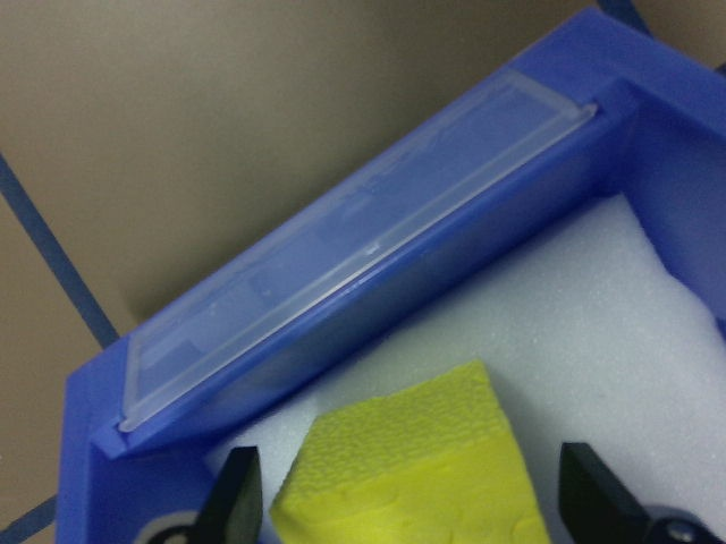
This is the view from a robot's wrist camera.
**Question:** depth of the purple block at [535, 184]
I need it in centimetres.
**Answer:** I don't see any purple block in this image.

